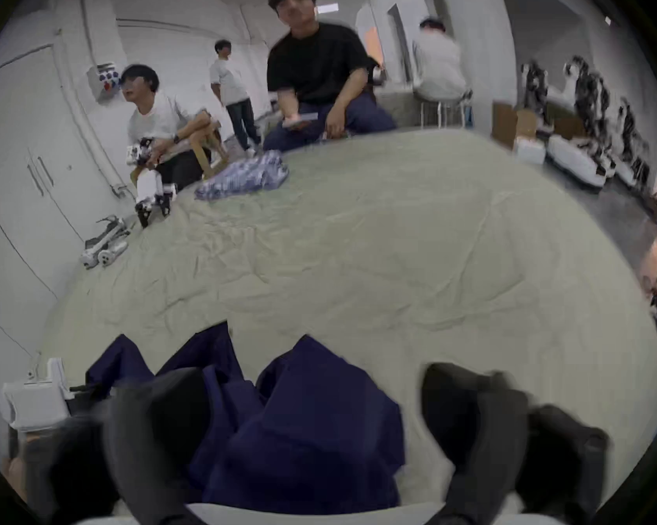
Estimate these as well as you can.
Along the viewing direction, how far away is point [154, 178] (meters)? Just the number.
0.62
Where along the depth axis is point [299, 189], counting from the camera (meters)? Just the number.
0.50
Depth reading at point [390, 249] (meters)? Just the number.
0.30
